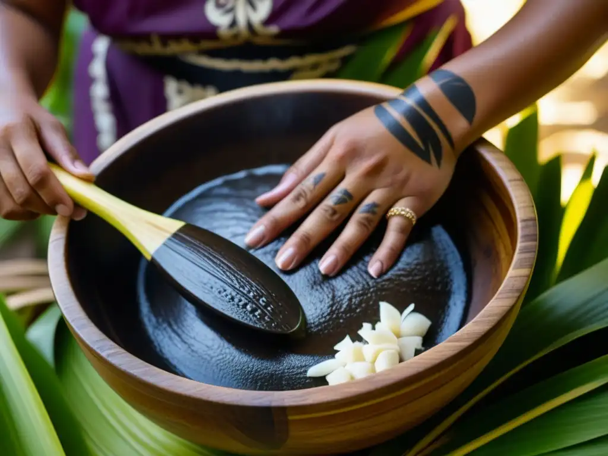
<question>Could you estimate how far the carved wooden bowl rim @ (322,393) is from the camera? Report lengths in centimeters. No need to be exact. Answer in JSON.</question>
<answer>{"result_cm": 61}</answer>
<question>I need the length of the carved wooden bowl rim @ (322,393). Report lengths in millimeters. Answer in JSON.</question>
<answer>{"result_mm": 360}</answer>
